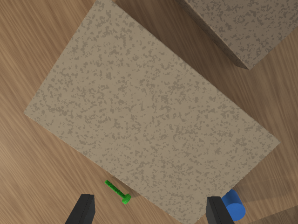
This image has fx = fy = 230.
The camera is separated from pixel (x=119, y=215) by 0.36 m.
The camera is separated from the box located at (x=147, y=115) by 0.25 m.
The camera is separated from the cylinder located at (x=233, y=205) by 0.31 m.
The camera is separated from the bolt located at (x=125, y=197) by 0.34 m.
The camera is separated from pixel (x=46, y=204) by 0.36 m.
